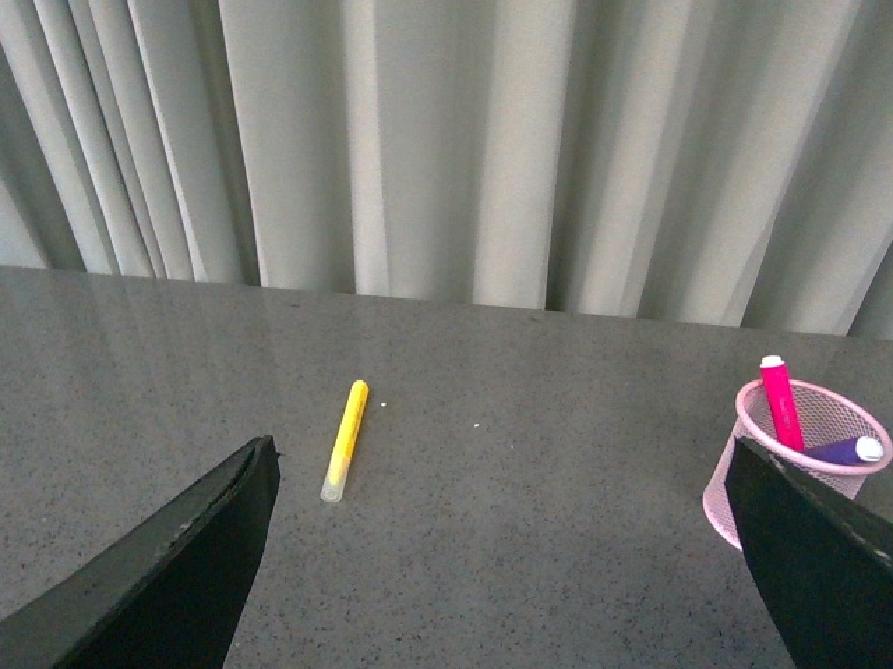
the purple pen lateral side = right
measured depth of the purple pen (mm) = 333
